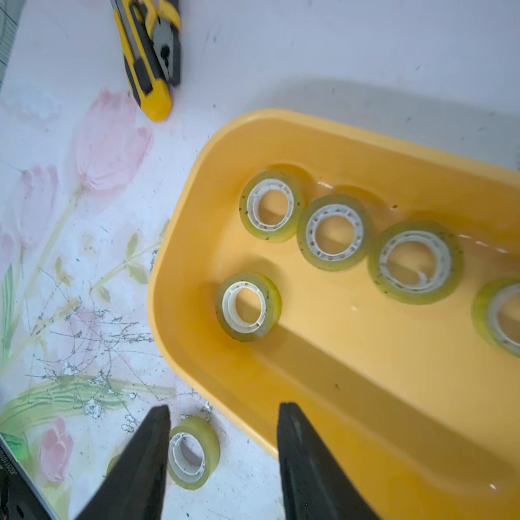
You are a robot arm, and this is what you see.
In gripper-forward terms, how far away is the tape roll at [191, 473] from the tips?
Depth-wise, along the approach, the tape roll at [191, 473] lies in front of the fingers by 3.0 inches.
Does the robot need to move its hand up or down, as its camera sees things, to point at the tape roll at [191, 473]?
Aiming the end effector at the tape roll at [191, 473] requires, in the camera image, a move down.
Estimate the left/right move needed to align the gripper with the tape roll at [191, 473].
The lateral move that lines the hand up with the tape roll at [191, 473] is 1.0 inches left.
